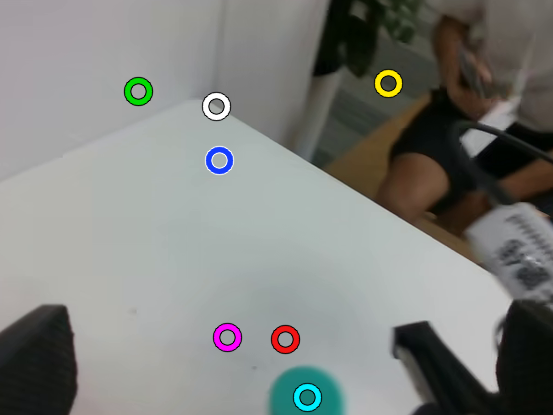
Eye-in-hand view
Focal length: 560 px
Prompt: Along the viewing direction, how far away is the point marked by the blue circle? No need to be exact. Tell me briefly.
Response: About 28 in.

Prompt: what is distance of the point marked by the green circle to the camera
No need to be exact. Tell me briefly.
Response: Roughly 28 in from the viewpoint.

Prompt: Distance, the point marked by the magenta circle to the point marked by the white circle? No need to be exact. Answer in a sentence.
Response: The distance is about 18 in.

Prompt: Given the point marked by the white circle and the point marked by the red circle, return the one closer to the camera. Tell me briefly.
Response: Going with the point marked by the red circle.

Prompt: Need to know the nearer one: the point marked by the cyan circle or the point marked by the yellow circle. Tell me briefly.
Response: Should be the point marked by the cyan circle.

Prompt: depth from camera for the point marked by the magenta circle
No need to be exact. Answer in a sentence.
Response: Its depth is about 20 in.

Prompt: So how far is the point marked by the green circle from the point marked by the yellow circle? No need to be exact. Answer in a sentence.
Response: It's about 75 in.

